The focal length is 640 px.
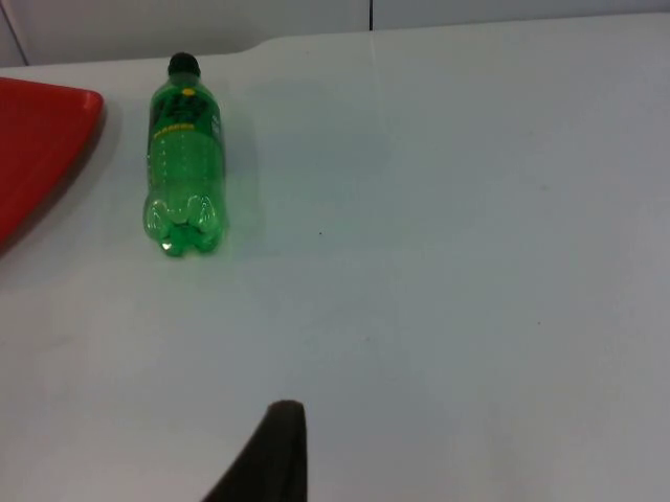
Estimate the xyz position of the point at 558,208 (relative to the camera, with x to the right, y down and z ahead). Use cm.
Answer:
(18.8, -5.1, 53.6)

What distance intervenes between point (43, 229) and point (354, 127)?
29.5 cm

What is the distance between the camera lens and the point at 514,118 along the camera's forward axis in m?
0.616

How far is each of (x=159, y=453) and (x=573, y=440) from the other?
0.855 ft

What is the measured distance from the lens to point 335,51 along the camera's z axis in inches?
27.79

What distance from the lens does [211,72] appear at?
2.259 feet

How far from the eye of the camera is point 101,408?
432 millimetres

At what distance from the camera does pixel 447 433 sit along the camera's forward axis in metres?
0.408

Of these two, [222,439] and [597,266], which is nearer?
[222,439]

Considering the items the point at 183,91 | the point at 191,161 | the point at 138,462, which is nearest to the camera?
the point at 138,462

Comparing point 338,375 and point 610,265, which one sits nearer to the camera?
point 338,375

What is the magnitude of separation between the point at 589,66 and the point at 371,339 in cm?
41.1

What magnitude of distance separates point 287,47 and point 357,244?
30.8 centimetres

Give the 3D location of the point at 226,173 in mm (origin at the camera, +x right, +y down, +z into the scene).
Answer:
(-98, -88, 582)

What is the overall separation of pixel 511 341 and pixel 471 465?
100 mm

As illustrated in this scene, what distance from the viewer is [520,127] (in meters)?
0.608

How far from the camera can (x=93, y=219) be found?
1.804 ft

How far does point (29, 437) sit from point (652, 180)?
52.5cm

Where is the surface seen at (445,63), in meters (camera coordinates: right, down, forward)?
(0.119, -0.220, 0.683)

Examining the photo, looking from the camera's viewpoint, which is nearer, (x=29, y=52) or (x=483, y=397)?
(x=483, y=397)

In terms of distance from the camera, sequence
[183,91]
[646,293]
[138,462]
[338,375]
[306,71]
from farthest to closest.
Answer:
1. [306,71]
2. [183,91]
3. [646,293]
4. [338,375]
5. [138,462]

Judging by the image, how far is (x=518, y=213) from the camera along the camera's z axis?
533 millimetres

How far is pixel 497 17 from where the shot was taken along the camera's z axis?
734 millimetres
